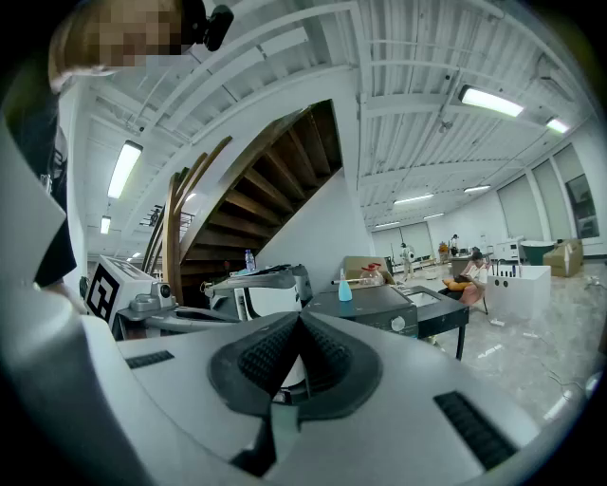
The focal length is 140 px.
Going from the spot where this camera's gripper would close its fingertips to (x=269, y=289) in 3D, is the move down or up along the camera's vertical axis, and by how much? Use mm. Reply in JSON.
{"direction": "down", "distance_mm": 277}

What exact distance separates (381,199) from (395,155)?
2221 millimetres

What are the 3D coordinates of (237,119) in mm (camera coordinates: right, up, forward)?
(-570, 1053, 952)

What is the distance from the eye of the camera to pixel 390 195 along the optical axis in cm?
374.3

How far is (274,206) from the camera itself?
1.975 meters

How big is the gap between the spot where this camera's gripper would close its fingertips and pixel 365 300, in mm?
836

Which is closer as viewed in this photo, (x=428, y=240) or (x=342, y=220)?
(x=342, y=220)

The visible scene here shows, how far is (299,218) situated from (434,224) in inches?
223.32

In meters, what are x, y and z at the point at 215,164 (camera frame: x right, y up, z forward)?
(-1.017, 0.882, 1.395)

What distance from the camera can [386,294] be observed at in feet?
2.602

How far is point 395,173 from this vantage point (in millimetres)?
2515

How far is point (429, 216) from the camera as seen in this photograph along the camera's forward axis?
447.8 cm

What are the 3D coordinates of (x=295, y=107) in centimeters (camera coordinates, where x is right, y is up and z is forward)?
(-6.8, 114.0, 96.3)

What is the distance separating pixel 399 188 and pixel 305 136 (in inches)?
128.51

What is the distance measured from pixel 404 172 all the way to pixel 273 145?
2.739m

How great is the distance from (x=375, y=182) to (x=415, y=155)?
37.92 inches

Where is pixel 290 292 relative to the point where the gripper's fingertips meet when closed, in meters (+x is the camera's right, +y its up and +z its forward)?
(-0.088, -0.340, 0.929)

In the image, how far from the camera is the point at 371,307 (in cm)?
65.5

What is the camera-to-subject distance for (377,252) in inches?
234.31

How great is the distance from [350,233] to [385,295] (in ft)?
4.823

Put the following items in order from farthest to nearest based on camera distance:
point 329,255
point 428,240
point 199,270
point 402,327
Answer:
point 428,240
point 329,255
point 199,270
point 402,327

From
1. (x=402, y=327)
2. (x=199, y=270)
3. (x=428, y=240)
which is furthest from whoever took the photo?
(x=428, y=240)

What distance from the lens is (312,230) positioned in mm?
2235

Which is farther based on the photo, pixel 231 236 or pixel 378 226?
pixel 378 226

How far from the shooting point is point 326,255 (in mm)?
2162

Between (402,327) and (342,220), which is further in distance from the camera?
(342,220)

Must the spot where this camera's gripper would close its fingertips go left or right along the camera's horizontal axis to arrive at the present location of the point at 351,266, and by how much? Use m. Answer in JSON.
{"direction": "right", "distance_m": 0.680}
